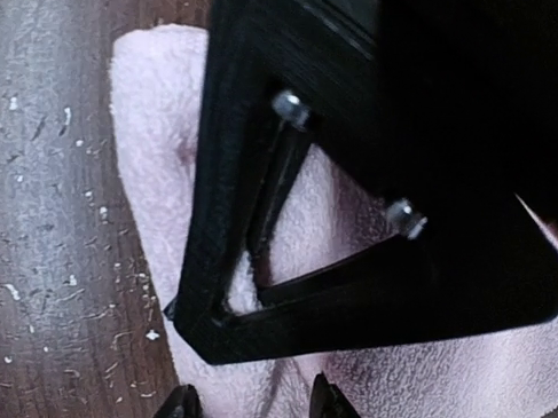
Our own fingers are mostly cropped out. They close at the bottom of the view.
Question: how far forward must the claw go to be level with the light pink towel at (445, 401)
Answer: 0.7 cm

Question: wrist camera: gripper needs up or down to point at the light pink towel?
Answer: down

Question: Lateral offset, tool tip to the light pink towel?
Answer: 6.3 cm right

